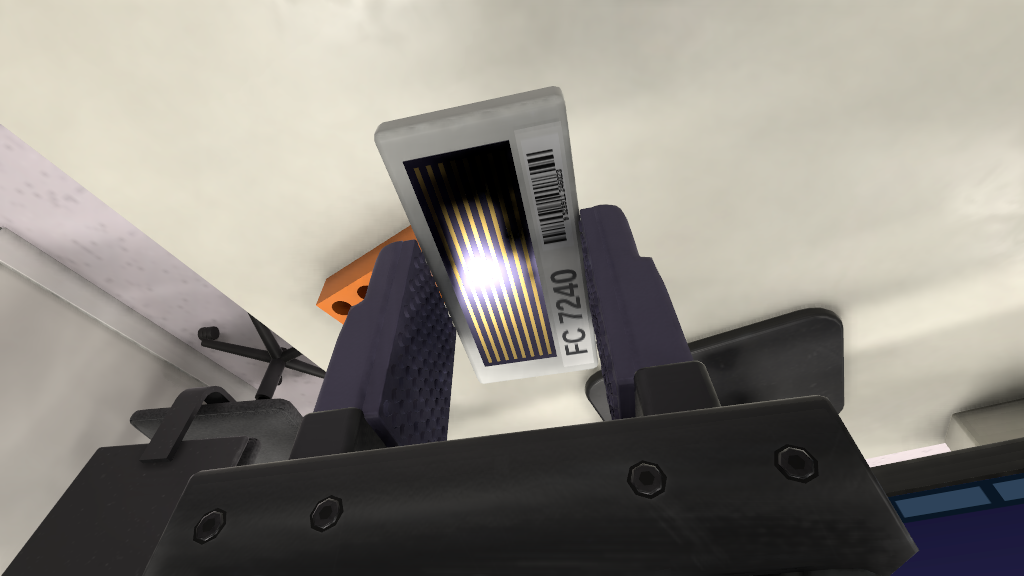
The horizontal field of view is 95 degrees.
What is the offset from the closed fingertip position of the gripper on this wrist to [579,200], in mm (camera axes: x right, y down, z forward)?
(45, -55, 180)

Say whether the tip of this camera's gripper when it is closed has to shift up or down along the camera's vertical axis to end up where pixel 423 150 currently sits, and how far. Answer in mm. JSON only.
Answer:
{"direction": "up", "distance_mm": 27}

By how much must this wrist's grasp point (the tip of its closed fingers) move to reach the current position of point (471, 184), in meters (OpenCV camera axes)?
(-0.009, -0.021, -0.023)

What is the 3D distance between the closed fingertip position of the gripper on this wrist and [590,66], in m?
0.173

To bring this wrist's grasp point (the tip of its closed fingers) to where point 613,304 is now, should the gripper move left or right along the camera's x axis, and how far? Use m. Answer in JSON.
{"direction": "right", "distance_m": 0.020}

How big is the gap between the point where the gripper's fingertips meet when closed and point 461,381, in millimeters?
335

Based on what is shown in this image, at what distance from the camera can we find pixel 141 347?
1.636 m

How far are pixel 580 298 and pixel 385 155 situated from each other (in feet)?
0.214

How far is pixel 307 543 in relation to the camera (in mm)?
62

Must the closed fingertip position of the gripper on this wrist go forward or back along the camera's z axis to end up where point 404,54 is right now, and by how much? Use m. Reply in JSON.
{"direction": "forward", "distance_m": 0.115}

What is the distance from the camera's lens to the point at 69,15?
0.759 feet

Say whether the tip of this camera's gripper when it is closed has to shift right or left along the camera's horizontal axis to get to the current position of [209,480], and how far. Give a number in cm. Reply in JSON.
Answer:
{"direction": "left", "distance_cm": 4.6}

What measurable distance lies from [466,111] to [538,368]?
0.088 metres

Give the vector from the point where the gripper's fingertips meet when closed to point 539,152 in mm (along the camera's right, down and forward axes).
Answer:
(6, -27, -28)

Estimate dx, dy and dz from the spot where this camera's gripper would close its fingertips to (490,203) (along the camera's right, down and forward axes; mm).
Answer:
(-5, -17, -20)

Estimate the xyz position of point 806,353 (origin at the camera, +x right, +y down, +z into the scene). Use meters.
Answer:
(0.257, 0.057, 0.410)

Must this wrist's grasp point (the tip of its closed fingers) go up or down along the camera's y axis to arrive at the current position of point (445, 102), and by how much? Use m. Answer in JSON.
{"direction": "up", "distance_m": 0.101}

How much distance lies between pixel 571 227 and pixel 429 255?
0.037 meters

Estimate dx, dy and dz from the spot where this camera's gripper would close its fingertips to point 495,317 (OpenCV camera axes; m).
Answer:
(-0.005, 0.012, 0.008)

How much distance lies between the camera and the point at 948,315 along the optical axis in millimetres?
397
